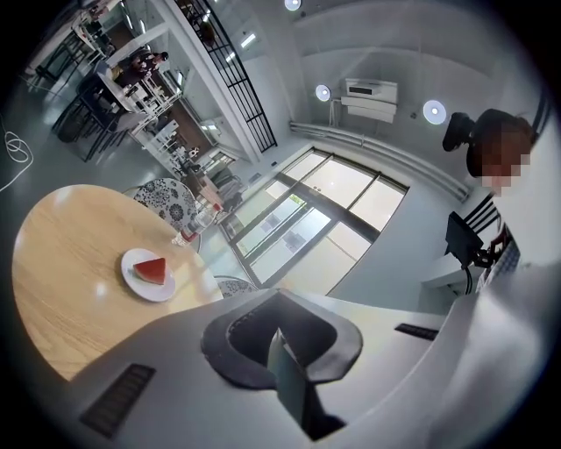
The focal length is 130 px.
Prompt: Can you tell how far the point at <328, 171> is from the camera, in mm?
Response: It's 3481 mm away.

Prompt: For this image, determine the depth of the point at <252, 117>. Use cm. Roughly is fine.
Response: Its depth is about 347 cm.

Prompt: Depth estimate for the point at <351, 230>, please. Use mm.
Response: The camera is 2506 mm from the point at <351, 230>.

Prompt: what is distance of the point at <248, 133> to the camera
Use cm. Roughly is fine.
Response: The point at <248, 133> sits about 354 cm away.

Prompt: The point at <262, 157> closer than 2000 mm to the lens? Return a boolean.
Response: false

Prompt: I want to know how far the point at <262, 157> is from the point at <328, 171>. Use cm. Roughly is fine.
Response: My estimate is 223 cm.

